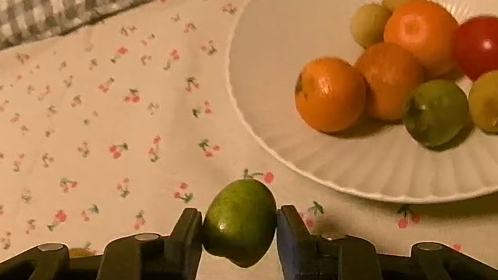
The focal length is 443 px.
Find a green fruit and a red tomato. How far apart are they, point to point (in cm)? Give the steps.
Green fruit: at (241, 223), depth ≈ 12.9 cm
Red tomato: at (489, 47), depth ≈ 17.5 cm
Offset across the image ≈ 12.8 cm
Depth offset = 17.5 - 12.9 = 4.6 cm
Distance = √(offset across the image² + depth offset²) = √(12.8² + 4.6²) = 13.6 cm
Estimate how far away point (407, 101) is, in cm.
17.8
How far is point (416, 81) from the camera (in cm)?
18.9
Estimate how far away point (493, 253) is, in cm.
15.9
